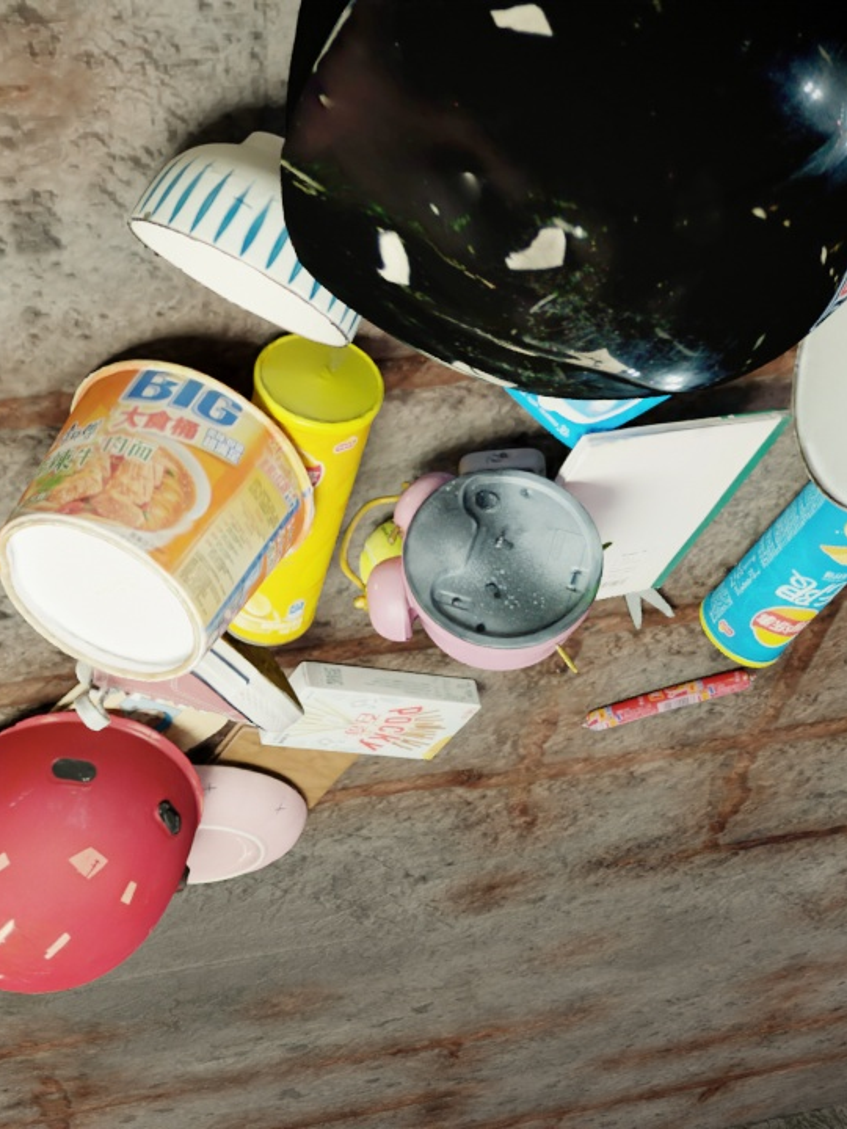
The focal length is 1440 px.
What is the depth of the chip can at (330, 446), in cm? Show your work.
Edge pixels: (310, 339), (283, 645)
Actual size across the view: about 18.2 cm
Size in pixels = sqrt((310 - 283)^2 + (645 - 339)^2) = 307 px
Distance = focal length * actual size / size in pixels = 1440 * 18.2 / 307 = 85.4 cm
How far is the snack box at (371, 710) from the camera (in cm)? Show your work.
Edge pixels: (291, 688), (481, 707)
Actual size across the view: about 14.9 cm
Size in pixels = sqrt((481 - 291)^2 + (707 - 688)^2) = 191 px
Distance = focal length * actual size / size in pixels = 1440 * 14.9 / 191 = 112.3 cm
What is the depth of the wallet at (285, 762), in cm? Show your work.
Edge pixels: (215, 751), (336, 783)
Actual size across the view: about 10.2 cm
Size in pixels = sqrt((336 - 215)^2 + (783 - 751)^2) = 125 px
Distance = focal length * actual size / size in pixels = 1440 * 10.2 / 125 = 117.5 cm
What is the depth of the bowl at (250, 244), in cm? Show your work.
Edge pixels: (255, 131), (346, 345)
Actual size across the view: about 10.9 cm
Size in pixels = sqrt((346 - 255)^2 + (345 - 131)^2) = 233 px
Distance = focal length * actual size / size in pixels = 1440 * 10.9 / 233 = 67.4 cm
